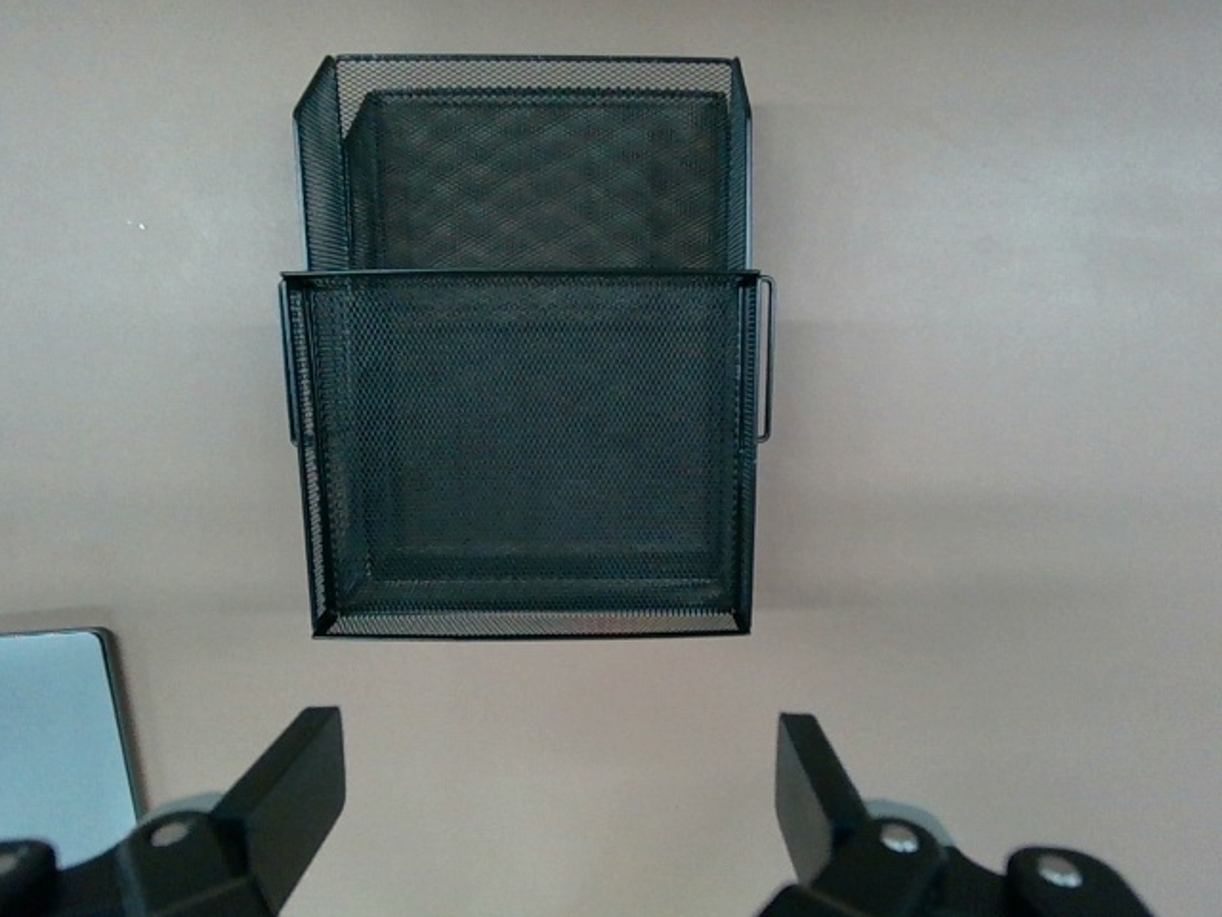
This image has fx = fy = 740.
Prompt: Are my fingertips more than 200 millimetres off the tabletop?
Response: Yes

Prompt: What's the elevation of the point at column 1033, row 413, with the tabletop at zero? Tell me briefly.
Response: Its height is 0 millimetres.

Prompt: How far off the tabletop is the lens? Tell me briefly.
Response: It's 543 millimetres up.

